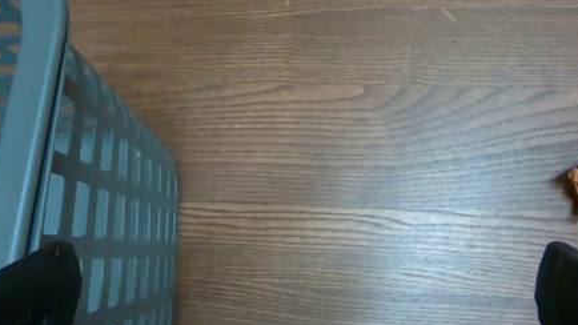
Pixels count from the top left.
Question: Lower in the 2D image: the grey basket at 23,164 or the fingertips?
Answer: the fingertips

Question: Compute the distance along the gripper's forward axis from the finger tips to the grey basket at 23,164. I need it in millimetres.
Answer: ~55mm

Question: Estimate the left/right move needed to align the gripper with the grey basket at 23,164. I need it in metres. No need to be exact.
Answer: left: 0.10m

